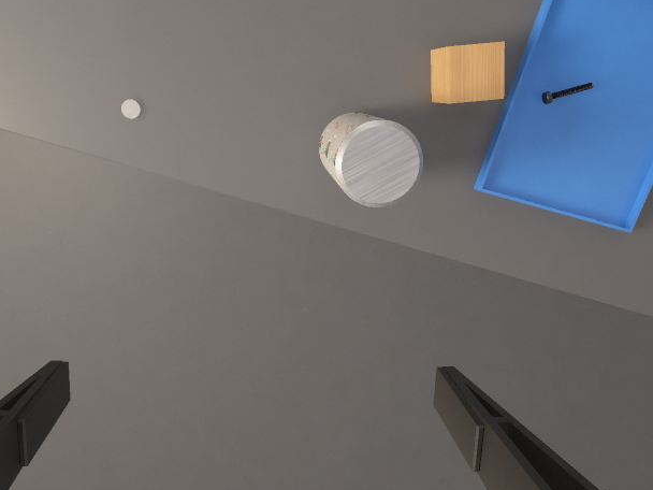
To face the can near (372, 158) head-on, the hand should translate 0.09 m right and 0.04 m up.
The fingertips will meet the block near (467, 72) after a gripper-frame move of 0.18 m right, 0.11 m up and 0.33 m forward.
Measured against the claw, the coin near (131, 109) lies left.
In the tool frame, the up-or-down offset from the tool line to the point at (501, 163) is 0.02 m up.
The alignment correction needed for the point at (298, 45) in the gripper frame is 0.04 m right and 0.13 m up.
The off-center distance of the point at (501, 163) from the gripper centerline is 0.24 m right.
